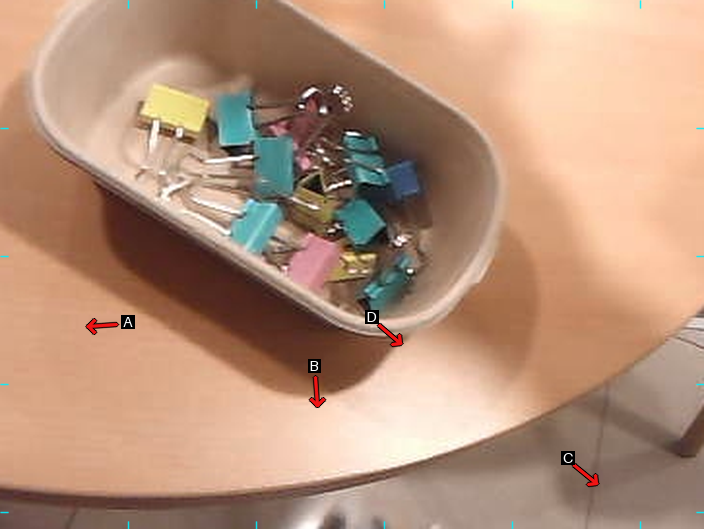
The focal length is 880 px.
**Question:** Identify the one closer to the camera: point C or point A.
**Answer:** point A

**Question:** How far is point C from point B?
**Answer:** about 894 mm

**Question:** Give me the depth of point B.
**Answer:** about 360 mm

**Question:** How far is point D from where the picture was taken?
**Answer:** about 379 mm

